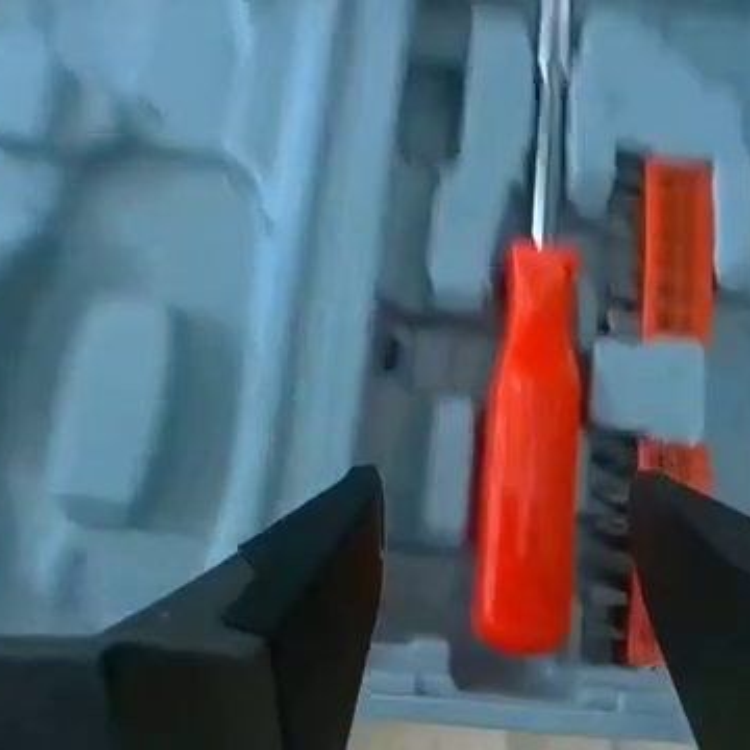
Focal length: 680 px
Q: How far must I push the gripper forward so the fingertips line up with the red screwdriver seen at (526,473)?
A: Approximately 33 millimetres.
